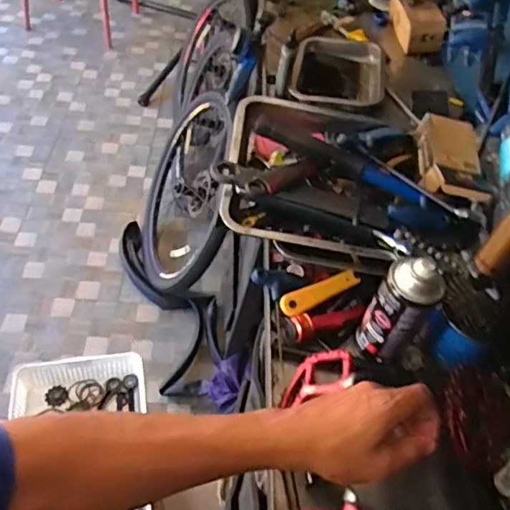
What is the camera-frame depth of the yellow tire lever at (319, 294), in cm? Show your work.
Opposite edges: (280, 310), (359, 277)
Physical size across the line of sight ≈ 11.9 cm
Size in the image = √((359 − 280)² + (310 − 277)²) = 86 px
Focal length ≈ 530 px
Distance from the camera = focal length × physical size / size in the image = 530 × 11.9 / 86 = 73.3 cm
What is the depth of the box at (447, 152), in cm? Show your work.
Opposite edges: (451, 118), (451, 196)
Physical size across the line of sight ≈ 12.1 cm
Size in the image = 196 − 118 = 78 px
Distance from the camera = focal length × physical size / size in the image = 530 × 12.1 / 78 = 82.2 cm
